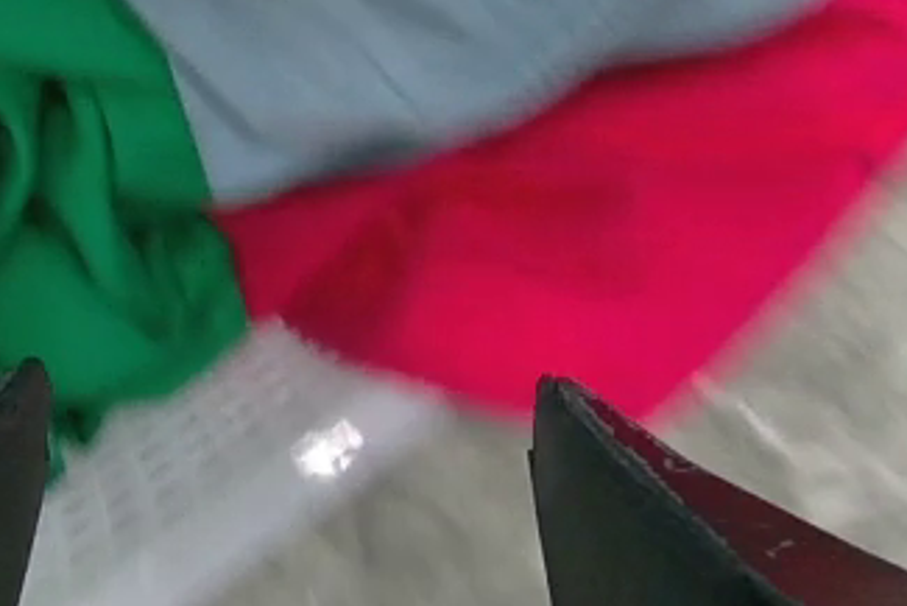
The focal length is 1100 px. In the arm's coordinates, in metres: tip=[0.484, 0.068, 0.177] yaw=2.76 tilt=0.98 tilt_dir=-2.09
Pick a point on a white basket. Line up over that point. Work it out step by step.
White basket: at (196, 484)
Going straight down, the gripper lands at: (228, 382)
Error right in the image ≈ -0.007 m
Error up in the image ≈ -0.019 m
Image right, in the arm's axes = (cos(yaw), sin(yaw)) = (cos(2.76), sin(2.76)) = (-0.928, 0.372)
Image up, in the arm's axes = (-sin(yaw), cos(yaw)) = (-0.372, -0.928)
Move = error right × image right + error up × image up = -0.007 × (-0.928, 0.372) + (-0.019) × (-0.372, -0.928) = (0.014, 0.015) m
Goal = tip + move = (0.484, 0.068) + (0.014, 0.015) = (0.498, 0.083) m
Length of the move = √(0.014² + 0.015²) = 0.021 m
Lined up before moving (within 0.02 m)? 0.021 ≥ 0.02, so no
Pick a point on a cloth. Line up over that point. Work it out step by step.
Cloth: at (604, 244)
Going straight down, the gripper lands at: (228, 382)
Error right in the image ≈ 0.063 m
Error up in the image ≈ 0.026 m
Image right, in the arm's axes = (cos(yaw), sin(yaw)) = (cos(2.76), sin(2.76)) = (-0.928, 0.372)
Image up, in the arm's axes = (-sin(yaw), cos(yaw)) = (-0.372, -0.928)
Move = error right × image right + error up × image up = 0.063 × (-0.928, 0.372) + 0.026 × (-0.372, -0.928) = (-0.068, -0.001) m
Goal = tip + move = (0.484, 0.068) + (-0.068, -0.001) = (0.416, 0.067) m
Length of the move = √((-0.068)² + (-0.001)²) = 0.068 m
Lined up before moving (within 0.02 m)? 0.068 ≥ 0.02, so no
